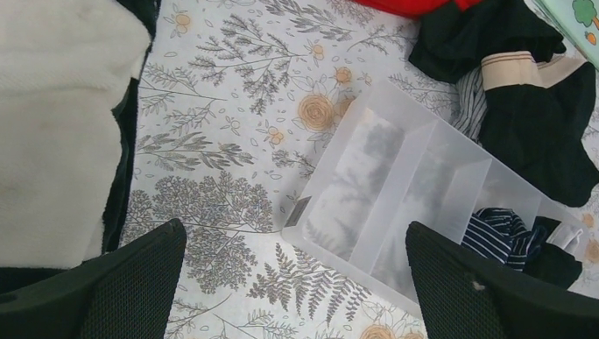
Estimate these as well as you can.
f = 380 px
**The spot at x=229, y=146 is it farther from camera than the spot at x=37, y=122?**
yes

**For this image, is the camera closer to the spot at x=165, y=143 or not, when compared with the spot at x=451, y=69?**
yes

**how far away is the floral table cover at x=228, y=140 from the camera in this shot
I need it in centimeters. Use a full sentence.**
The camera's distance to the floral table cover at x=228, y=140 comes out to 35.3 centimetres.

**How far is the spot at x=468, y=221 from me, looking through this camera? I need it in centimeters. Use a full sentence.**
Judging by eye, the spot at x=468, y=221 is 36.5 centimetres from the camera.

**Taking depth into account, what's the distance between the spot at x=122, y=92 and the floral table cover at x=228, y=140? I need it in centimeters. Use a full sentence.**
Measured point to point, the spot at x=122, y=92 and the floral table cover at x=228, y=140 are 14.8 centimetres apart.

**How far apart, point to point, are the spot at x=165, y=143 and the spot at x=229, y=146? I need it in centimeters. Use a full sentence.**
In the real scene, the spot at x=165, y=143 and the spot at x=229, y=146 are separated by 5.6 centimetres, point to point.

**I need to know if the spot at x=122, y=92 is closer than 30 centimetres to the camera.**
yes

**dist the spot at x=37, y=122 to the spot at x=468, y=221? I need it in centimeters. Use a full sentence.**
Between the spot at x=37, y=122 and the spot at x=468, y=221, the distance is 35.1 centimetres.

